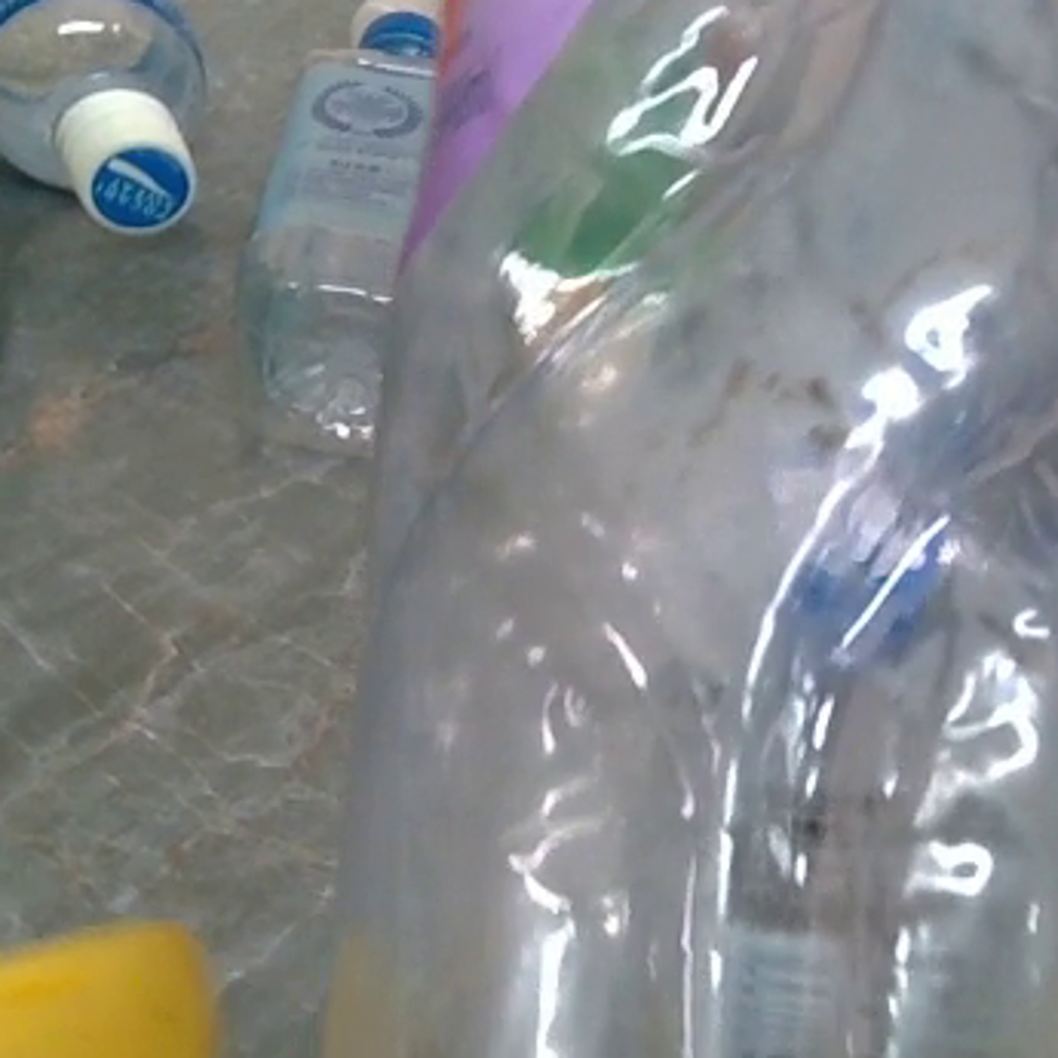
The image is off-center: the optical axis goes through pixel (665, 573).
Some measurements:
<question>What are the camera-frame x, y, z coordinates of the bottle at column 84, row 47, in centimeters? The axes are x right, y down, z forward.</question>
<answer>(-15.1, -13.7, 31.1)</answer>
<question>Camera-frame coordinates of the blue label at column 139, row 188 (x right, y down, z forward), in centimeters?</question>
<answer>(-13.6, -10.0, 31.0)</answer>
